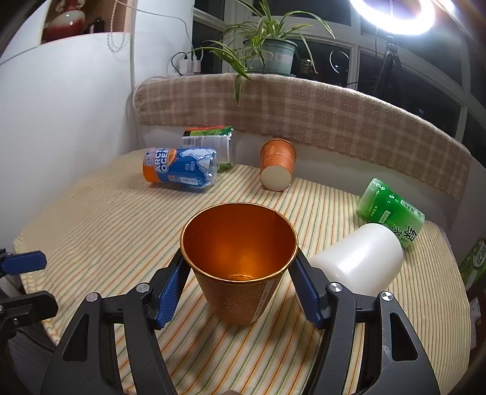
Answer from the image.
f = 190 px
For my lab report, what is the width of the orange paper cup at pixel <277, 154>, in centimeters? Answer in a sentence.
The span of the orange paper cup at pixel <277, 154> from edge to edge is 6 cm.

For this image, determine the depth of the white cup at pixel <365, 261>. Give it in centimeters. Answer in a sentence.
The camera sees the white cup at pixel <365, 261> at a depth of 12 cm.

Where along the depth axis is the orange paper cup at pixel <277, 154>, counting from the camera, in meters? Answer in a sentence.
The z-distance from the camera to the orange paper cup at pixel <277, 154> is 0.30 m.

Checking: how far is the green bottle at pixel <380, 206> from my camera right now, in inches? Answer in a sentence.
Seen from the camera, the green bottle at pixel <380, 206> lies at a depth of 9 in.

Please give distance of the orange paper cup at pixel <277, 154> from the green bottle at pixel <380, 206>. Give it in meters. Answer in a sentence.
The green bottle at pixel <380, 206> lies at a distance from the orange paper cup at pixel <277, 154> of about 0.19 m.

